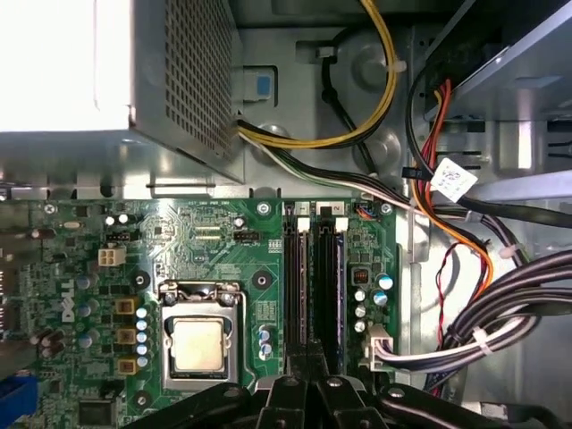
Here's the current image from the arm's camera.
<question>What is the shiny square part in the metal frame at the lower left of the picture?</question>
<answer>A computer processor</answer>
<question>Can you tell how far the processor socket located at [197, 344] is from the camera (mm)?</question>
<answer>approximately 209mm</answer>
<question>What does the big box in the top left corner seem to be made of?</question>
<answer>Bare grey metal</answer>
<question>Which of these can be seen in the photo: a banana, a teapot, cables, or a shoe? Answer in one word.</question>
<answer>Cables</answer>
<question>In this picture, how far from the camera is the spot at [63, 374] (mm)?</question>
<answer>approximately 218mm</answer>
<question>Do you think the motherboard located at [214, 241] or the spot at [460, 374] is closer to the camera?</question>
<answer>the spot at [460, 374]</answer>
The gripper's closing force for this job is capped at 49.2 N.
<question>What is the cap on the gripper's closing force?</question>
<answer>The gripper's closing force is capped at 49.2 N.</answer>
